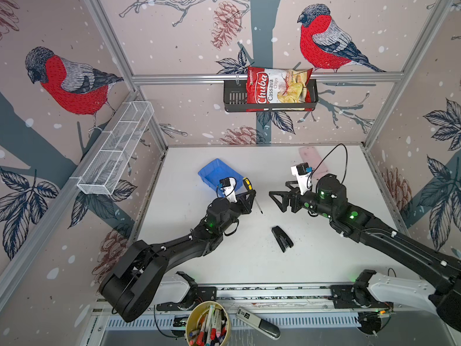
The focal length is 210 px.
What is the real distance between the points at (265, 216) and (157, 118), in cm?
75.5
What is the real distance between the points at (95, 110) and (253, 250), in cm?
79.1
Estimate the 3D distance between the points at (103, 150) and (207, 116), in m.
0.52
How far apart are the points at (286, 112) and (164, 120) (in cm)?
65.3
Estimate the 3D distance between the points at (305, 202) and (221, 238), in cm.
28.6
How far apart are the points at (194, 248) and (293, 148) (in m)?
0.83
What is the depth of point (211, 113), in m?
1.12
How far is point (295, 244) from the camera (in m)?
0.86
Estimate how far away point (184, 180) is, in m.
1.07
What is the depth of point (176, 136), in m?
1.23
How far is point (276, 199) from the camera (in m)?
0.68
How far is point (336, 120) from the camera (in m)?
1.16
